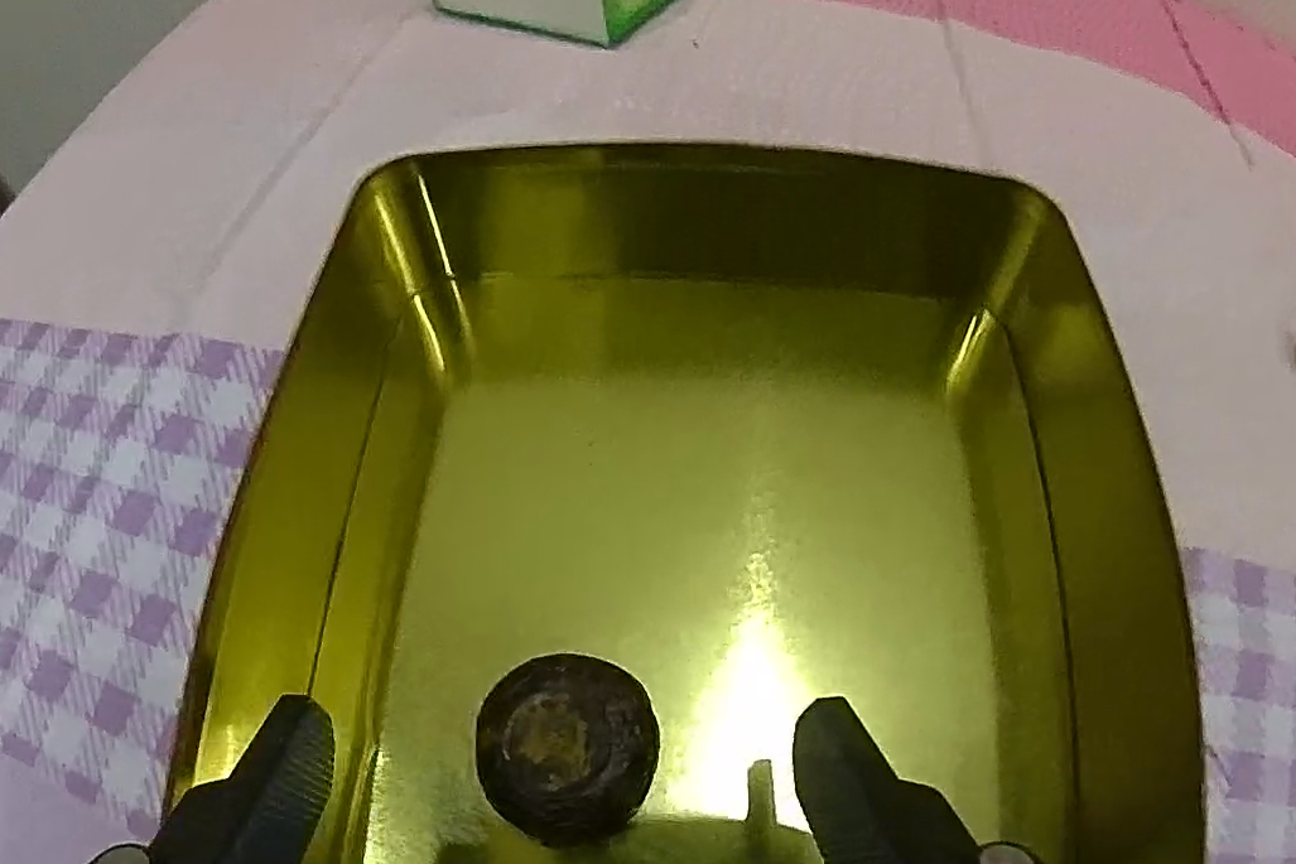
Q1. How about the dark round fruit at 563,732, does it exceed 2 cm across?
A1. Yes.

Q2. which of the gold metal tray and the dark round fruit at 563,732 does the camera see from farther away
A2. gold metal tray

